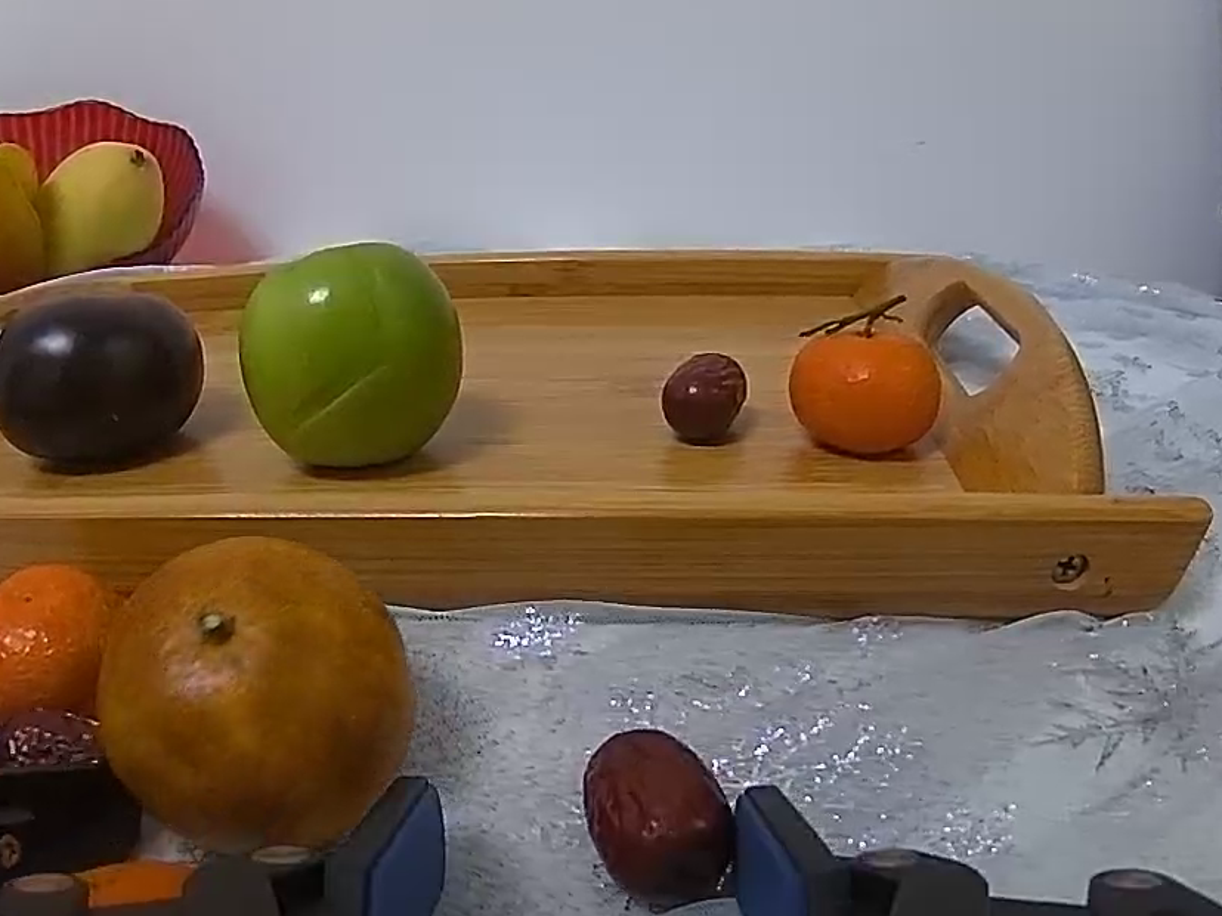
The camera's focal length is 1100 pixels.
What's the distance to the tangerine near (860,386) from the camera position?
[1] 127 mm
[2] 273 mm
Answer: [2] 273 mm
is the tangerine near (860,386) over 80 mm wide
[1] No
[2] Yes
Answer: [1] No
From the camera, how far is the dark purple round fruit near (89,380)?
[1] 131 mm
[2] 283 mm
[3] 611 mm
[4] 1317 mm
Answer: [2] 283 mm
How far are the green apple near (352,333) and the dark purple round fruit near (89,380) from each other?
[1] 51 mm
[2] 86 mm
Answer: [2] 86 mm
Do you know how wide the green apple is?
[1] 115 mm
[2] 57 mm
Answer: [2] 57 mm
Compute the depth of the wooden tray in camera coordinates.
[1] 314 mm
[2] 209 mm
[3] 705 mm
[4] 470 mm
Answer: [2] 209 mm
